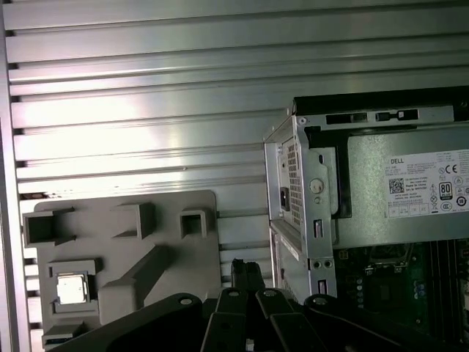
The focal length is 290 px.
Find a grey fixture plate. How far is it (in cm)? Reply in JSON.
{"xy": [157, 253], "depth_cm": 31.5}
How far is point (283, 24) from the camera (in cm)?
34.9
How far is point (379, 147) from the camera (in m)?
0.20
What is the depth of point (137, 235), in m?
0.31
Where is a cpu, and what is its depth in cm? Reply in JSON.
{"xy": [70, 288], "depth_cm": 33.3}
